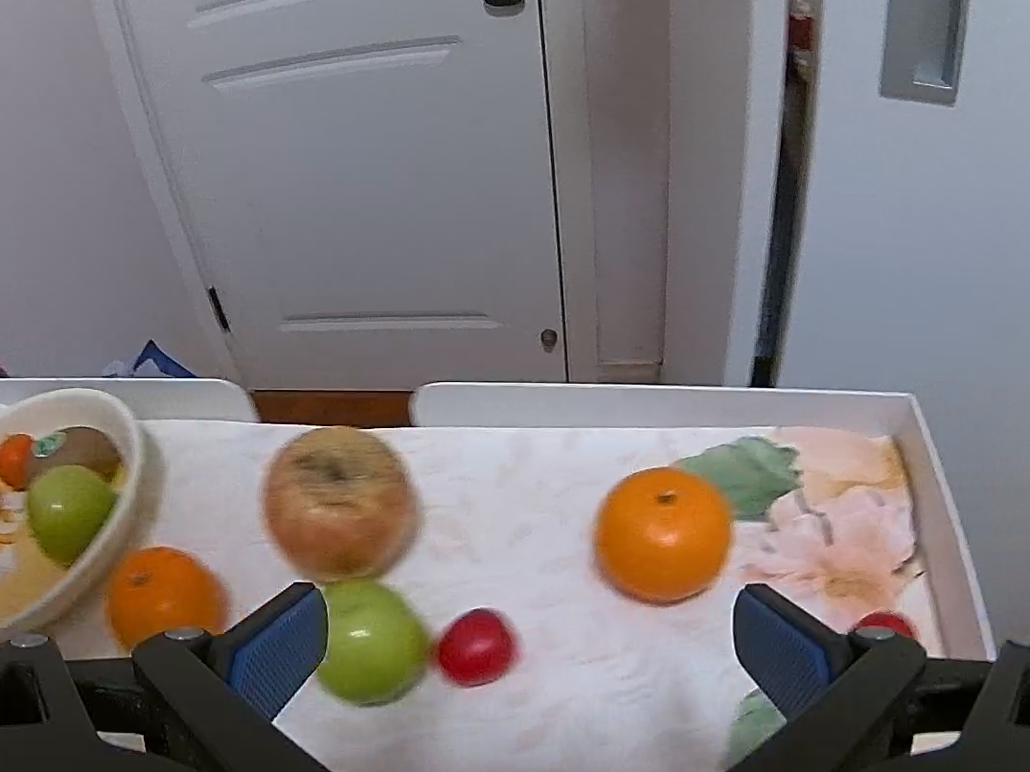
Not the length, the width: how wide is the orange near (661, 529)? 58 millimetres
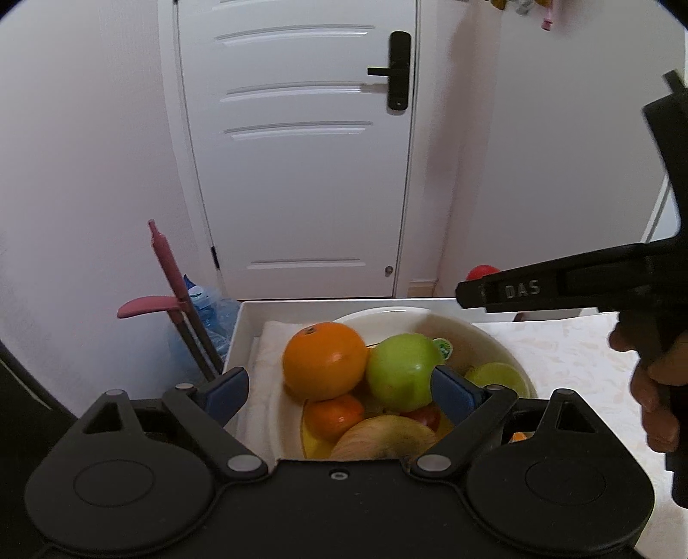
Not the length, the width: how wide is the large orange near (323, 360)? 55 millimetres
